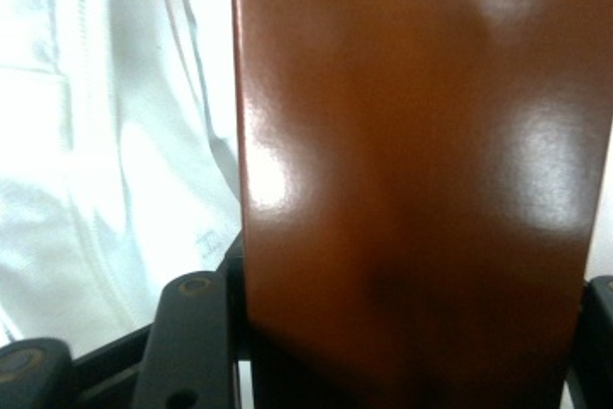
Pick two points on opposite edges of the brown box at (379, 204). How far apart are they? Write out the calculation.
Real size ~ 6.2 cm
Edge pixels: (244, 204), (596, 204)
Size in the image = 596 - 244 = 352 px
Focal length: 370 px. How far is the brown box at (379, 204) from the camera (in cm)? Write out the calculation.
Depth = focal length * real size / size in the image = 370 * 6.2 / 352 = 6.5 cm
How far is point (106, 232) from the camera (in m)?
0.132
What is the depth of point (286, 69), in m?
0.061
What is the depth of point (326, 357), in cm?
7.3
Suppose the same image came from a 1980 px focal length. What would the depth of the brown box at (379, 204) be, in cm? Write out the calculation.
Depth = focal length * real size / size in the image = 1980 * 6.2 / 352 = 34.9 cm
